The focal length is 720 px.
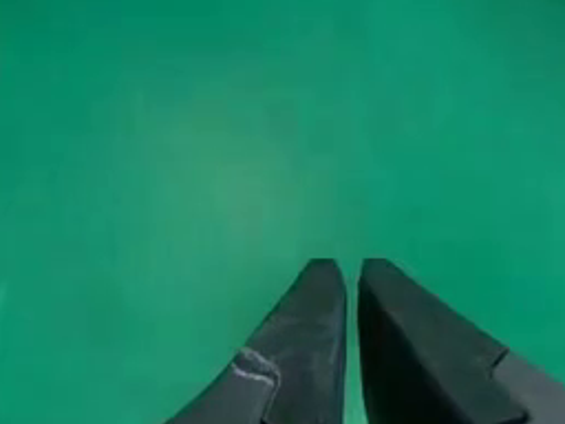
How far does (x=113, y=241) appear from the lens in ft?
0.757

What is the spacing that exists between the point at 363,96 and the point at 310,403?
0.538ft

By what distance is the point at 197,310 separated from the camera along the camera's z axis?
224 millimetres

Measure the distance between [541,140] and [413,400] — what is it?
152 mm

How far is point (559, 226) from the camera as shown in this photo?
205 mm

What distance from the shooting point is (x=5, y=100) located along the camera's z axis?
24.1 centimetres

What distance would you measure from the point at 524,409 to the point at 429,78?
0.537 ft

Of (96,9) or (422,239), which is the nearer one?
(422,239)

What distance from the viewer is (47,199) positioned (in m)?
0.236

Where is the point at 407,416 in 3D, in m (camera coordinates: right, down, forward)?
(0.013, 0.022, 0.077)

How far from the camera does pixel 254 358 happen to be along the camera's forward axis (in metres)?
0.074

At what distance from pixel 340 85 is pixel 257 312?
7.4 centimetres

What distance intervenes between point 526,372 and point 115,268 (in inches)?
6.97

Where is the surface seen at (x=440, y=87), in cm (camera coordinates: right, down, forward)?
(4.7, -3.8, 21.4)

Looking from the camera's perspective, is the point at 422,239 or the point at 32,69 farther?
the point at 32,69

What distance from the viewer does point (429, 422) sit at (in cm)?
7.1

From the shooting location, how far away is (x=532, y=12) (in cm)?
21.0

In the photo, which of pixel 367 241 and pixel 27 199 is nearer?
pixel 367 241

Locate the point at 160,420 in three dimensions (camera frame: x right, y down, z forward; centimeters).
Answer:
(-3.7, 6.4, 22.4)

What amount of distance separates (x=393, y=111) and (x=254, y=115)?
4.3 centimetres

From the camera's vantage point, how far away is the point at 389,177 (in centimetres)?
21.5
